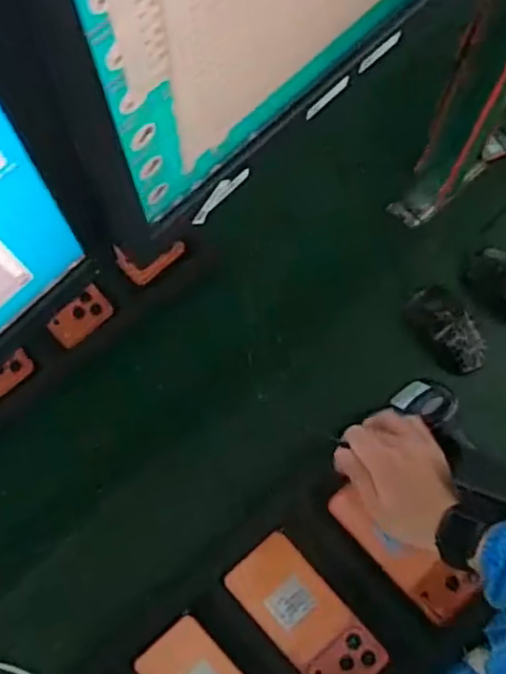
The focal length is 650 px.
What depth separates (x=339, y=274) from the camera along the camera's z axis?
2.832ft

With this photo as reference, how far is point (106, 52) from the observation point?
213mm

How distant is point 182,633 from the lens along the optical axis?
0.606 metres

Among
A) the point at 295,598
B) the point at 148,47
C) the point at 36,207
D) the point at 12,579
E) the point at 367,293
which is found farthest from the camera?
the point at 367,293

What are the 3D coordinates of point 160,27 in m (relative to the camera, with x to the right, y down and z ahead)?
(-0.030, -0.100, 0.225)

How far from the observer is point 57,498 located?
80.9 centimetres

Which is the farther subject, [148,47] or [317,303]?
[317,303]

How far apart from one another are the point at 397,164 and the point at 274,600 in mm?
518

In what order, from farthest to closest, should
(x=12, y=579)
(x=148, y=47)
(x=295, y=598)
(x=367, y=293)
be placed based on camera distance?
1. (x=367, y=293)
2. (x=12, y=579)
3. (x=295, y=598)
4. (x=148, y=47)

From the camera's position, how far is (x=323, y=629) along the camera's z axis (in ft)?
1.988

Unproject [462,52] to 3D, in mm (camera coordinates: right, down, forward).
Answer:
(214, -288, 707)

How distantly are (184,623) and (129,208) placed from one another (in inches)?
17.68

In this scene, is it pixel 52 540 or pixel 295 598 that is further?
pixel 52 540

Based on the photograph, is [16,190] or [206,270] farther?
[206,270]

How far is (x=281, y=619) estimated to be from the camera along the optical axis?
0.610 meters

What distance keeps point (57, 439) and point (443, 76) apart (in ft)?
2.004

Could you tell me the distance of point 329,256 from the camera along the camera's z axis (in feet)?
2.814

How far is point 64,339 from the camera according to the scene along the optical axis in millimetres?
803

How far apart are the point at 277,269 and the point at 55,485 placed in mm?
396

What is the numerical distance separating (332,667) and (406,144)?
57.8cm

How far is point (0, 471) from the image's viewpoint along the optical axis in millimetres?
780

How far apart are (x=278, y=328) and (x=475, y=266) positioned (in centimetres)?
26.5

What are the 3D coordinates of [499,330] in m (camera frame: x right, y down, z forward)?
(0.313, -0.006, 0.839)
